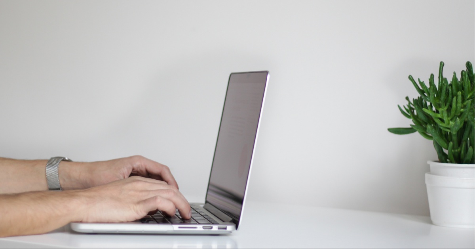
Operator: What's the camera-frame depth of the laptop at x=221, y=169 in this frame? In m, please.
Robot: I'd say 1.01 metres.
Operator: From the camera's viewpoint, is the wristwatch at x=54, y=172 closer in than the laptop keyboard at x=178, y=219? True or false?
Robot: false
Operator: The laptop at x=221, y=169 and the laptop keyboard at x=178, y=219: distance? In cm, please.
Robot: roughly 14 centimetres
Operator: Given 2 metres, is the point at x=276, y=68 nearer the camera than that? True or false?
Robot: true
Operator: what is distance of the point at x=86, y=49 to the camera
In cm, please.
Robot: The point at x=86, y=49 sits about 128 centimetres away.
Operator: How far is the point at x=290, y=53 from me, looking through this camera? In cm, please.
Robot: Close to 115 centimetres.
